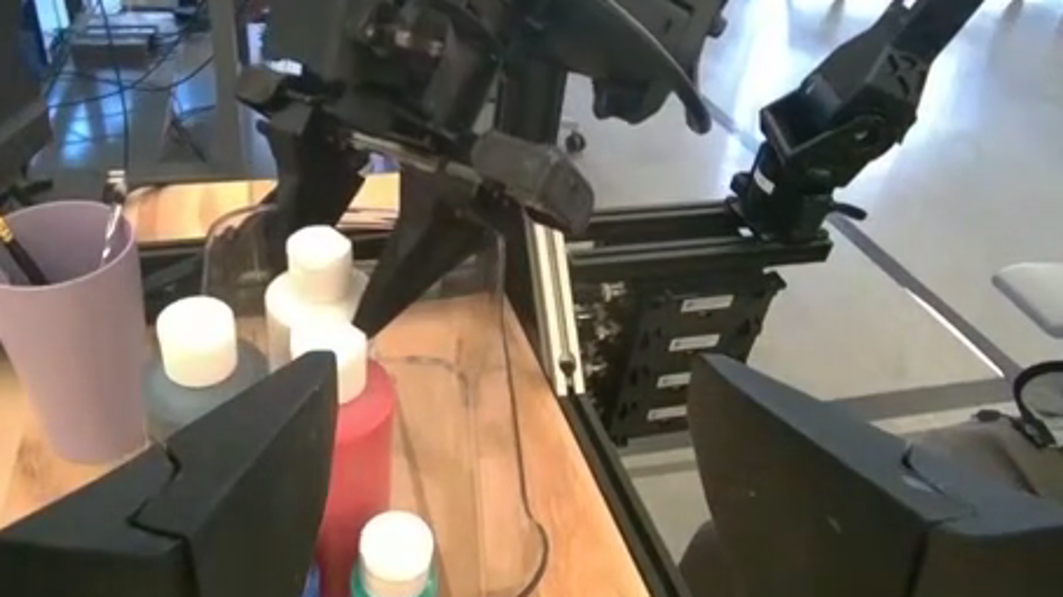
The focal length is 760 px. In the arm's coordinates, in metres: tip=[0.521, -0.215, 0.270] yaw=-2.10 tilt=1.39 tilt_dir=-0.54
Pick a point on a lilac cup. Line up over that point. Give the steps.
Lilac cup: pixel (66, 328)
Spot straight below the gripper: below the image
Offset right in the image ≈ -0.186 m
Offset up in the image ≈ 0.211 m
Image right, in the arm's axes = (cos(yaw), sin(yaw)) = (cos(-2.10), sin(-2.10)) = (-0.505, -0.863)
Image up, in the arm's axes = (-sin(yaw), cos(yaw)) = (0.863, -0.505)
Move = offset right × image right + offset up × image up = -0.186 × (-0.505, -0.863) + 0.211 × (0.863, -0.505) = (0.276, 0.054) m
Goal = tip + move = (0.521, -0.215) + (0.276, 0.054) = (0.797, -0.161) m
Length of the move = √(0.276² + 0.054²) = 0.281 m
Lined up before the move (within 0.02 m)? 0.281 ≥ 0.02, so no
